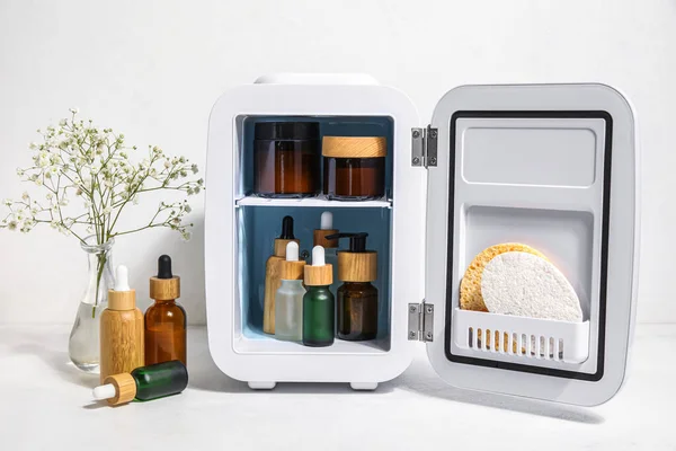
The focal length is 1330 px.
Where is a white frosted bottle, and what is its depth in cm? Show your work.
Position in the image: (290, 297)
Endpoints: (287, 341), (293, 241)
Apparent size = √((293 − 287)² + (341 − 241)²) = 100 px
True size ≈ 8.9 cm
Distance from the camera = focal length × true size / apparent size = 1330 × 8.9 / 100 = 118.4 cm
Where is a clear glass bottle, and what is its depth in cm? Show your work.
Position in the image: (91, 306)
Endpoints: (82, 370), (103, 244)
Apparent size = √((103 − 82)² + (370 − 244)²) = 128 px
True size ≈ 11.7 cm
Distance from the camera = focal length × true size / apparent size = 1330 × 11.7 / 128 = 121.6 cm
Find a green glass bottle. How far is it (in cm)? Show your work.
Position in the image: (319, 302)
Endpoints: (318, 246), (318, 346)
Apparent size = 346 − 246 = 100 px
True size ≈ 8.8 cm
Distance from the camera = focal length × true size / apparent size = 1330 × 8.8 / 100 = 117.0 cm
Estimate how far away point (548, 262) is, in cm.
109.5
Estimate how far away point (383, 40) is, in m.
1.379
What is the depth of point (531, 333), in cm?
109.8
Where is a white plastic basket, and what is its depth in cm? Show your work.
Position in the image: (522, 336)
Endpoints: (453, 327), (588, 345)
Apparent size = √((588 − 453)² + (345 − 327)²) = 136 px
True size ≈ 11.3 cm
Distance from the camera = focal length × true size / apparent size = 1330 × 11.3 / 136 = 110.5 cm
